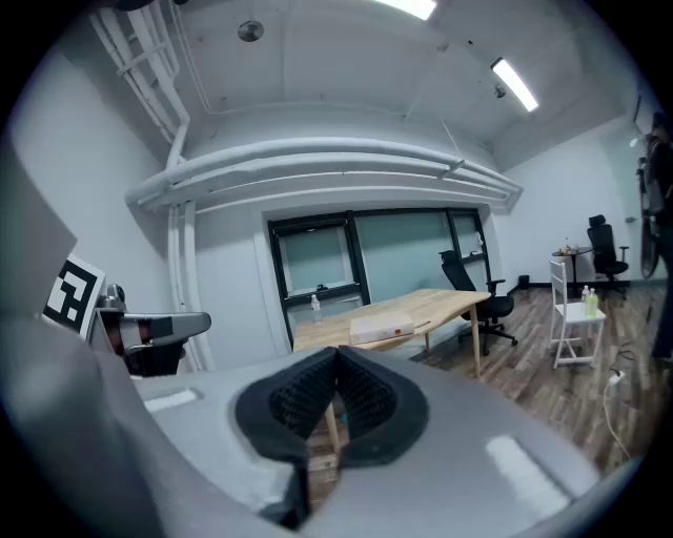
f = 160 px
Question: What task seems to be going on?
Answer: Unclear; the gripper is empty

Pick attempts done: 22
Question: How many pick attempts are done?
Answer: 22 pick attempts

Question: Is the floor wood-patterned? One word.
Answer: Yes

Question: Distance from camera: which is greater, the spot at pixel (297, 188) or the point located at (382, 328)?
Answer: the spot at pixel (297, 188)

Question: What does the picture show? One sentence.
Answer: A fisheye view past a gripper's closed dark jaws shows a white-walled room with a wooden table, chairs, windows and overhead pipes.

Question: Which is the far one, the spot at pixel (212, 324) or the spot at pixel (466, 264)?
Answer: the spot at pixel (466, 264)

